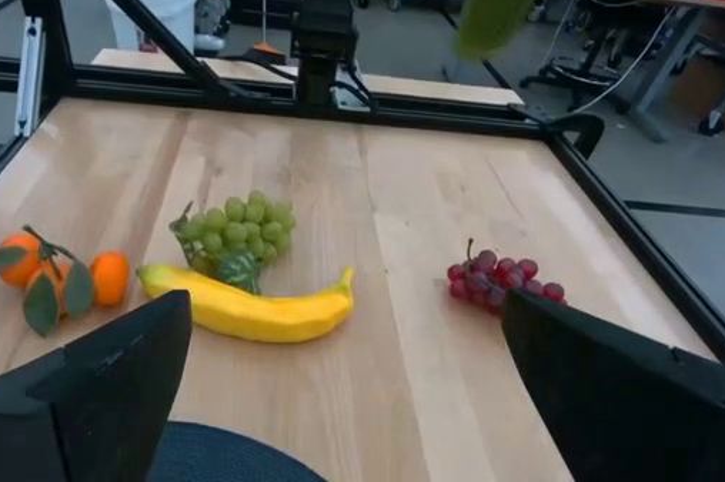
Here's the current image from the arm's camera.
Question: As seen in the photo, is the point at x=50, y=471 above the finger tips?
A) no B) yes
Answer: A

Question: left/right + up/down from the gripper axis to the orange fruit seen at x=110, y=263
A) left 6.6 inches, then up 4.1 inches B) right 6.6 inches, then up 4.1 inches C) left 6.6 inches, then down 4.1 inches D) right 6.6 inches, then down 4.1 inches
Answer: C

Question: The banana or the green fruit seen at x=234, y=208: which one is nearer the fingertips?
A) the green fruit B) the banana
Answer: B

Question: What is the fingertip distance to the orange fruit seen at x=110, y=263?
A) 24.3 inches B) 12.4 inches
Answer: B

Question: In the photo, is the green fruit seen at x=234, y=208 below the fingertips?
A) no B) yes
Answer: A

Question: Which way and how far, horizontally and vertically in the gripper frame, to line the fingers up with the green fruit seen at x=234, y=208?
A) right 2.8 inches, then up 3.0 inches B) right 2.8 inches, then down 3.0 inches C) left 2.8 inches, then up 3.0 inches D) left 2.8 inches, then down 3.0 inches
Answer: D

